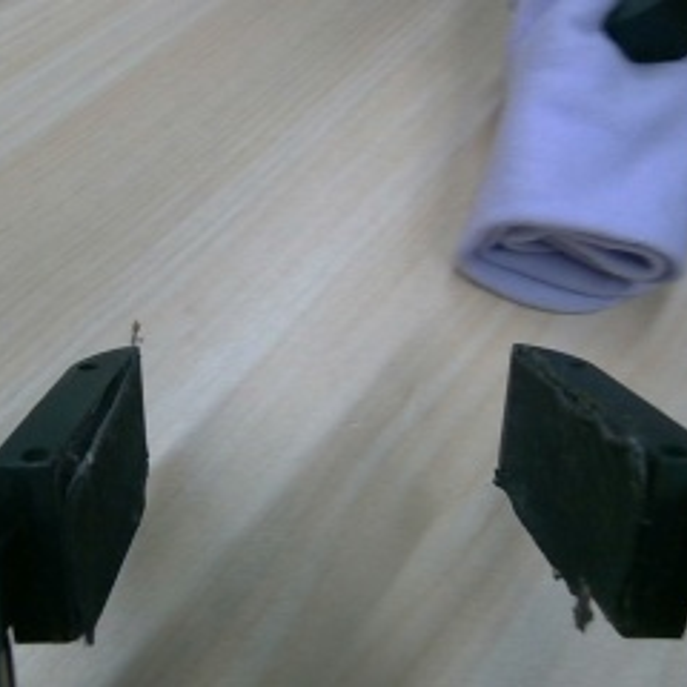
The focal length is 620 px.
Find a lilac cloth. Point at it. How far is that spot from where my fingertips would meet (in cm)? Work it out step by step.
Where the fingertips would meet: at (330, 385), depth ≈ 11.4 cm
Lilac cloth: at (608, 153), depth ≈ 13.0 cm
Ahead = object depth - fingertip depth = 13.0 - 11.4 = 1.6 cm
Right of the fingertips ≈ 6.0 cm
Down from the fingertips ≈ -4.8 cm
Total distance = √(ahead² + right² + down²) = √(1.6² + 6.0² + (-4.8)²) = 7.8 cm
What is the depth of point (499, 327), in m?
0.139
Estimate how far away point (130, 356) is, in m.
0.091
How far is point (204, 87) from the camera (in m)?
0.164
